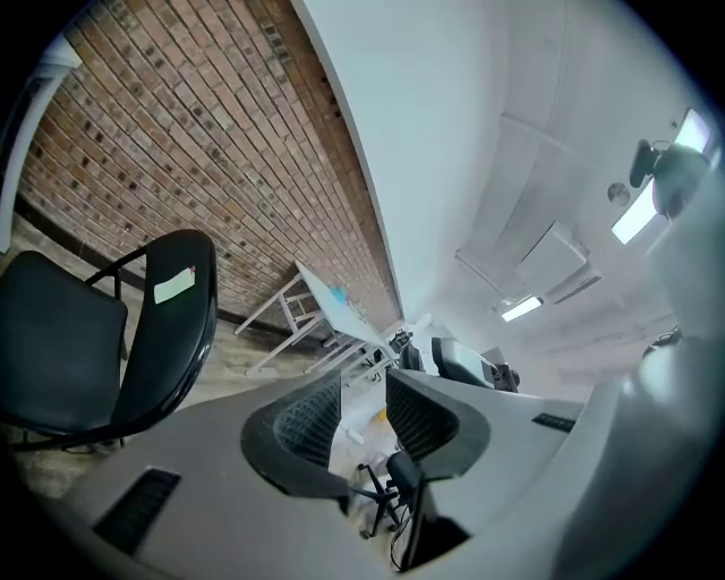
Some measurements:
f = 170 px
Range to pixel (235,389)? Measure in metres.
About 0.78 metres
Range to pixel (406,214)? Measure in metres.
About 1.26 metres
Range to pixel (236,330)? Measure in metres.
About 1.08 metres
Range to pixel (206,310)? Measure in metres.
About 0.18 metres
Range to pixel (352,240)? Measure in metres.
About 1.34 metres
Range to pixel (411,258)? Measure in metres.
About 1.85 metres
